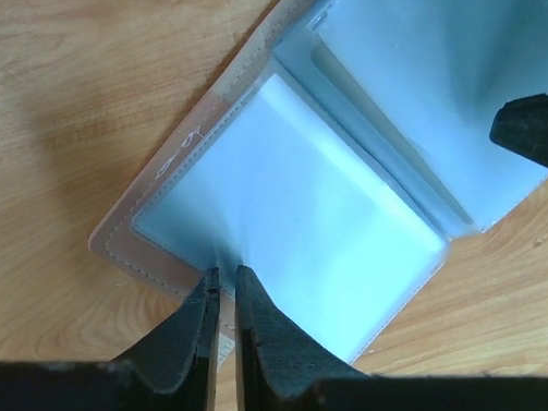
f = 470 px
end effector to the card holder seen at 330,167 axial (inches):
0.9
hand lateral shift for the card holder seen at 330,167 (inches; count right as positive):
+1.2
